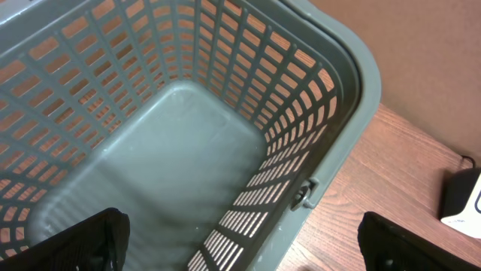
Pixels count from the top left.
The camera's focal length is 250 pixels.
Query: Tell me the distance from the viewpoint to the grey basket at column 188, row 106.
A: 46.9 cm
B: 26.0 cm
Result: A: 46.9 cm
Query: sideways offset the grey basket vs gripper
A: left: 10.2 cm
B: right: 10.2 cm
Result: A: left: 10.2 cm
